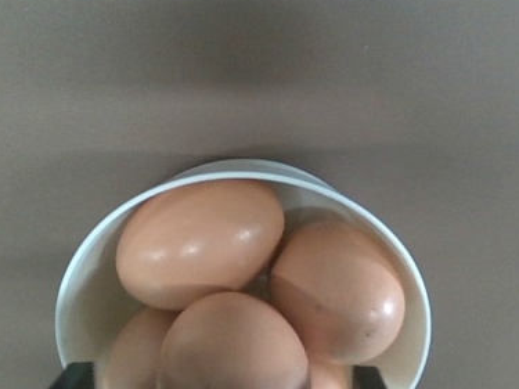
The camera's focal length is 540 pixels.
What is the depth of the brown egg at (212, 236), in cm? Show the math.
Physical size ≈ 5.6 cm
Opposite edges: (118, 270), (281, 212)
Apparent size = √((281 − 118)² + (270 − 212)²) = 173 px
Distance from the camera = focal length × physical size / apparent size = 540 × 5.6 / 173 = 17.5 cm
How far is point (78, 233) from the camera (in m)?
0.205
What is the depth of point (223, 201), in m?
0.166
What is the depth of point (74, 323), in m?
0.178
